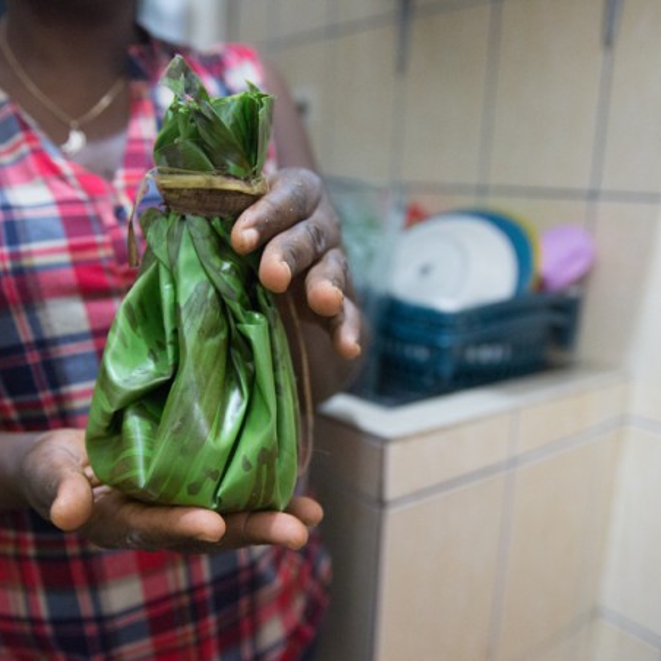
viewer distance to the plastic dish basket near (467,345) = 1.35 m
